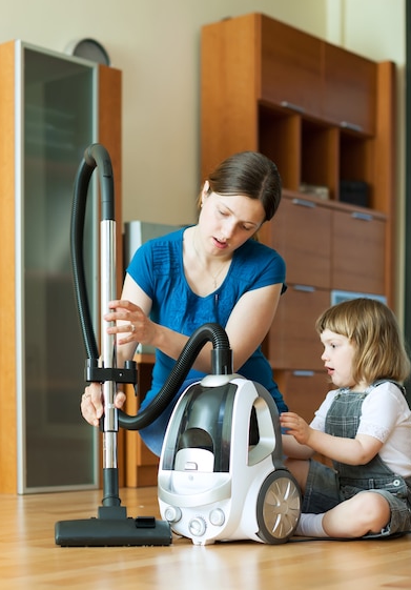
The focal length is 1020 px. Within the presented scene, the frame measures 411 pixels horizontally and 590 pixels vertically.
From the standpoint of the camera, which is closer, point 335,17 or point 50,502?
point 50,502

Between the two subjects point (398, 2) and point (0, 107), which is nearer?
point (0, 107)

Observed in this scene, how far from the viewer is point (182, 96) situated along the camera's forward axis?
507cm

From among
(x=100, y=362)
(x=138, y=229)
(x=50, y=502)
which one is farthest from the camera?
(x=138, y=229)

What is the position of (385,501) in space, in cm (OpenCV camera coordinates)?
(41, 47, 232)

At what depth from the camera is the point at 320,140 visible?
5.53 metres

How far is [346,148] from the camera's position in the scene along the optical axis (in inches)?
231

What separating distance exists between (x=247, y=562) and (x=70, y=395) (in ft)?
6.56

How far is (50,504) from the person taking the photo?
10.7ft

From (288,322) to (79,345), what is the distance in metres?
1.38

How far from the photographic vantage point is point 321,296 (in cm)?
518

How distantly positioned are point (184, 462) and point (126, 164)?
278 cm

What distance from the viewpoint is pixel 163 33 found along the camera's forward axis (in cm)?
496

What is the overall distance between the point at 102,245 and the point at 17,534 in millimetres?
738

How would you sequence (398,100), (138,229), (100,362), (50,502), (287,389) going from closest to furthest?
(100,362) → (50,502) → (138,229) → (287,389) → (398,100)

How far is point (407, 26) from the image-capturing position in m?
5.79

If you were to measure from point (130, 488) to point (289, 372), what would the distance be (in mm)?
1266

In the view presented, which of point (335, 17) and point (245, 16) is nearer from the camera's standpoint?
point (245, 16)

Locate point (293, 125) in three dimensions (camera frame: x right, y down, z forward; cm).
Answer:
(45, -86, 519)

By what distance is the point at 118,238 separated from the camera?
416 cm

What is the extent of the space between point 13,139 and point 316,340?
2.02m

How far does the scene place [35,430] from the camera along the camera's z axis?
3718 millimetres

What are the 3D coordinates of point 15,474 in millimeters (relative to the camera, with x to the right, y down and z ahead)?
(-679, 641, 3654)
